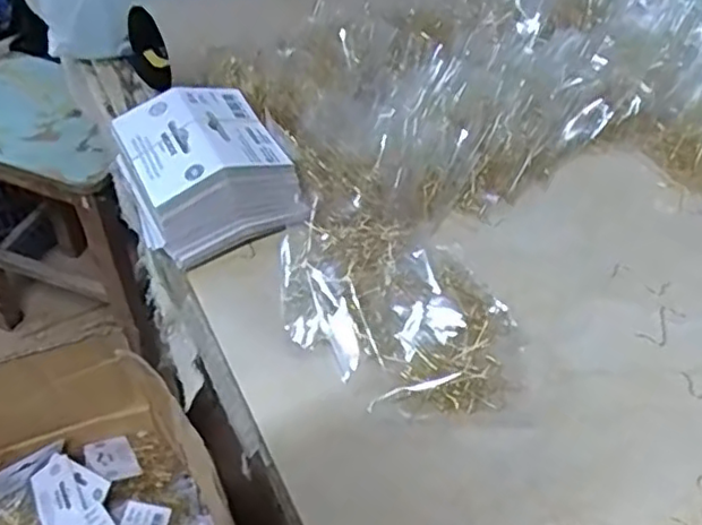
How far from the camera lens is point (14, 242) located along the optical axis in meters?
1.32

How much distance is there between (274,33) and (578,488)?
1.343ft

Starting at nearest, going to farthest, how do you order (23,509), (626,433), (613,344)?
(626,433) → (613,344) → (23,509)

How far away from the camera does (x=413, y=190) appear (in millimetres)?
481

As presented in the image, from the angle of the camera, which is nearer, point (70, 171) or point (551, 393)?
point (551, 393)

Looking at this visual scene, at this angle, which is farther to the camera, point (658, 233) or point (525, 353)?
point (658, 233)

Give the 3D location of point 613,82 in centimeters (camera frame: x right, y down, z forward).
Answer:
(21.3, -14.7, 57.7)

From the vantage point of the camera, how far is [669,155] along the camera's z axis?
0.58 metres

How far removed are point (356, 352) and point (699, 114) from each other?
35.8cm

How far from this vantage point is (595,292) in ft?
1.59

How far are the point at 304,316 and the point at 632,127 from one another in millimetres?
333

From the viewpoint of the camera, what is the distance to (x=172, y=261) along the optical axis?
476 mm

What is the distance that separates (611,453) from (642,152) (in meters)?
0.29

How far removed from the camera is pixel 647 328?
0.47 meters

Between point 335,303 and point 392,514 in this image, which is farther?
point 335,303

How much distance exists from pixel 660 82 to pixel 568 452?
341mm

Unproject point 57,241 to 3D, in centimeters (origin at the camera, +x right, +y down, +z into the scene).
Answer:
(-61.4, -4.4, 148.3)

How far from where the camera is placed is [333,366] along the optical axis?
433 millimetres

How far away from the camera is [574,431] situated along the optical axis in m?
0.41

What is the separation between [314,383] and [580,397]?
161 mm

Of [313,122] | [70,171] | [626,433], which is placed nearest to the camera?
[626,433]

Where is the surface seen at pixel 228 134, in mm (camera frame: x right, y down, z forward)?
(-84, -88, 486)

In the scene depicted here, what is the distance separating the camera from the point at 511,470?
15.43 inches
